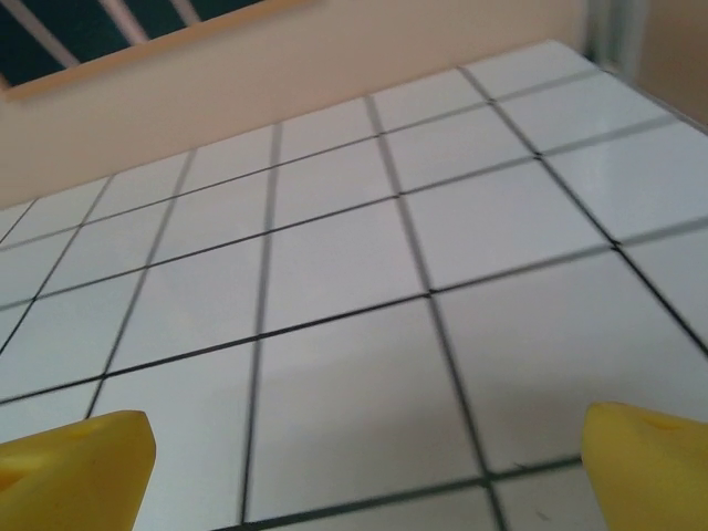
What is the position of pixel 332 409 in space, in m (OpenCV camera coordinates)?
(-0.010, 0.065, 0.204)

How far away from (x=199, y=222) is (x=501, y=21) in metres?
0.350

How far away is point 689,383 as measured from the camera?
170 mm

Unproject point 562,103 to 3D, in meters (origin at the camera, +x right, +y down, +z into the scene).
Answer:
(0.167, -0.133, 0.346)

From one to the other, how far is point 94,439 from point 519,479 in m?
0.146

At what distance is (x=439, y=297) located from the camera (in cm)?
23.6

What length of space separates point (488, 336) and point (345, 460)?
88 mm

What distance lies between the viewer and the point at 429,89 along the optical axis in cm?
43.2

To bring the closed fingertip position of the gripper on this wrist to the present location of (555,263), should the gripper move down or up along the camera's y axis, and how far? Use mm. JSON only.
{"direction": "up", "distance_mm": 38}

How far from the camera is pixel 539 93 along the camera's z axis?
36.8cm

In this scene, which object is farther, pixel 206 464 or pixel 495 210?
pixel 495 210

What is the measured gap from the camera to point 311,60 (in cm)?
43.6

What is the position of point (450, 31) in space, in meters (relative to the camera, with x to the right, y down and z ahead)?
(0.096, -0.237, 0.431)

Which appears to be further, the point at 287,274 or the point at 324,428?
the point at 287,274

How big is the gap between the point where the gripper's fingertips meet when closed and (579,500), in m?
0.108

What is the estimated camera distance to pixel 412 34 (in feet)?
1.409

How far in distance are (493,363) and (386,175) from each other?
0.186m

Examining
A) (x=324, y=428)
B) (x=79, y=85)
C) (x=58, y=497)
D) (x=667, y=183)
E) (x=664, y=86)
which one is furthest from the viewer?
(x=79, y=85)

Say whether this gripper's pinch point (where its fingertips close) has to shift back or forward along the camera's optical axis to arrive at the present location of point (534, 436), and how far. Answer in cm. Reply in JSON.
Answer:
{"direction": "forward", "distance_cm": 7.8}

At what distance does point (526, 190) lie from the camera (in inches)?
11.06

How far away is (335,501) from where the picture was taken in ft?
0.571

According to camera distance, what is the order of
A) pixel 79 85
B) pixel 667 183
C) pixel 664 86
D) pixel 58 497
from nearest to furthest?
pixel 58 497
pixel 667 183
pixel 664 86
pixel 79 85

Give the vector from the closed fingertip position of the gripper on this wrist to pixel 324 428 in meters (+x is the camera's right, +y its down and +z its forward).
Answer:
(-0.015, 0.038, 0.105)

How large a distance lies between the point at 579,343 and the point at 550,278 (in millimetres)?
42

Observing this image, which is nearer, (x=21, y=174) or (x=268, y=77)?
(x=268, y=77)

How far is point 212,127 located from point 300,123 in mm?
99

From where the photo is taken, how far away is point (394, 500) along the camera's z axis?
0.169 meters
